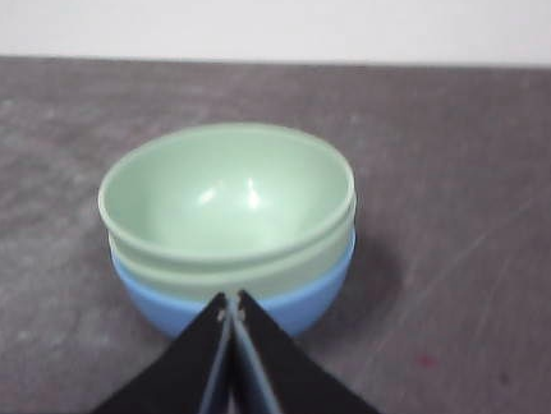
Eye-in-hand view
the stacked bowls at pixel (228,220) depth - 40.8 cm
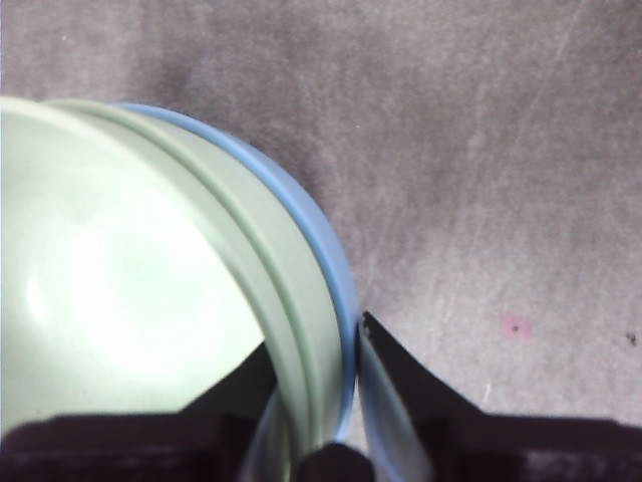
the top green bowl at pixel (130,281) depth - 15.3 cm
